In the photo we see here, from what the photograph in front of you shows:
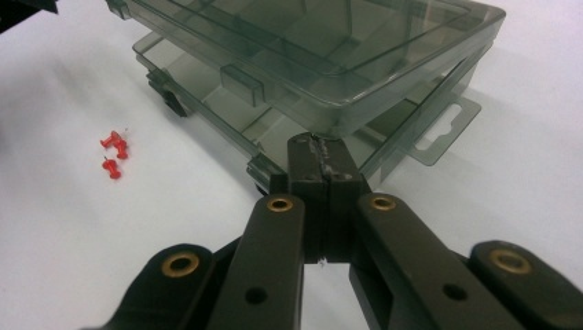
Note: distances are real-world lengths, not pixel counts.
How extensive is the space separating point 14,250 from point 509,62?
34.7 cm

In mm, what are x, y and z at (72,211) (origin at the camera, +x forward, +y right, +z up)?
(204, -151, -32)

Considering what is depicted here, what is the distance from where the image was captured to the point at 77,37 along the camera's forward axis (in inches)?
13.17

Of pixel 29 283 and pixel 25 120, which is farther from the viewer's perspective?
pixel 25 120

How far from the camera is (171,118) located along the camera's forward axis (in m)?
0.230

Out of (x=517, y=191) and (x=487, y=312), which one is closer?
(x=487, y=312)

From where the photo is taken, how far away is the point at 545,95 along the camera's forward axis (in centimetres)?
17.3

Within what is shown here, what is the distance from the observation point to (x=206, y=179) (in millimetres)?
193

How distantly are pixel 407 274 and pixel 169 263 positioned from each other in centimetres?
4.5

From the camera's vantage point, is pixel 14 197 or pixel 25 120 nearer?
pixel 14 197

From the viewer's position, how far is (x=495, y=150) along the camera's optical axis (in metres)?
0.163

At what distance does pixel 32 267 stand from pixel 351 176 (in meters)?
0.218

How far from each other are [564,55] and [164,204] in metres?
0.267

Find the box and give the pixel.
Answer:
(330, 62)

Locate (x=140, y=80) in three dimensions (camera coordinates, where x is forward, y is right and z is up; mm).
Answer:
(267, -135, 76)

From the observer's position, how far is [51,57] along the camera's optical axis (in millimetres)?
323

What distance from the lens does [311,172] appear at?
8.3 cm

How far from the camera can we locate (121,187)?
205 millimetres

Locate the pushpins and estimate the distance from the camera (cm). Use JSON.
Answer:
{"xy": [123, 149], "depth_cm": 21.8}
